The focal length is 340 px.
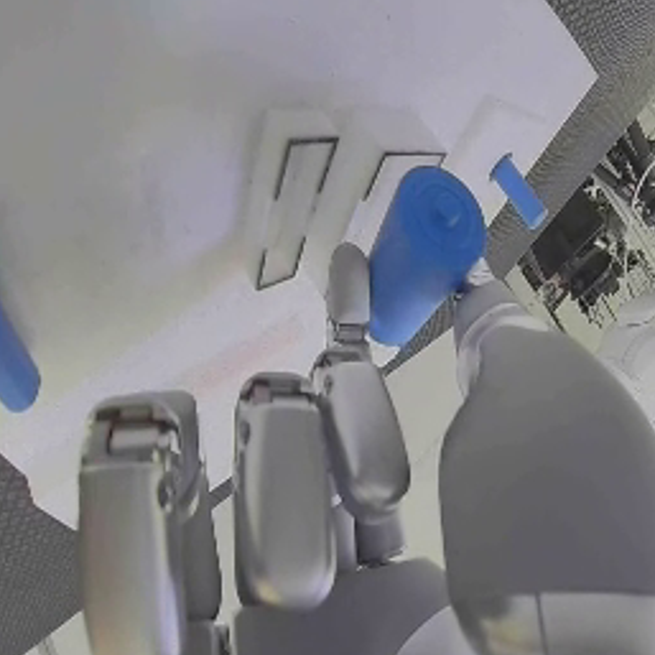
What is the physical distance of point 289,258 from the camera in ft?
0.44

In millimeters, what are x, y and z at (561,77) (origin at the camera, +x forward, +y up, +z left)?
(172, 141, -148)

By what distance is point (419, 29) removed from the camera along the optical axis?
10.0 cm

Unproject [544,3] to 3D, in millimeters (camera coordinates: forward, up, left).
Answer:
(115, 128, -93)

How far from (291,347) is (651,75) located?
532mm

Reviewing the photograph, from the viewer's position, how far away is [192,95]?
7.9 centimetres

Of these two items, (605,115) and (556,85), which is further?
(605,115)

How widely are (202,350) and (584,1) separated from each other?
0.835 ft

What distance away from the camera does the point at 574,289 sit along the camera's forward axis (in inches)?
61.75

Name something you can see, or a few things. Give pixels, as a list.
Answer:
- small blue plastic cylinder [424, 251]

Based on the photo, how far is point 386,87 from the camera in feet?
0.37

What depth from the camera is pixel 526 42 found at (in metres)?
0.13

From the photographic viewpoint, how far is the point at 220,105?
85mm

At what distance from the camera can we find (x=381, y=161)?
113 mm

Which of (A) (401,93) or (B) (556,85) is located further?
(B) (556,85)

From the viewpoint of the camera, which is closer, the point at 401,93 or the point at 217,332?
the point at 401,93

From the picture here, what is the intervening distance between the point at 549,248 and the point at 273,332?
186.4cm
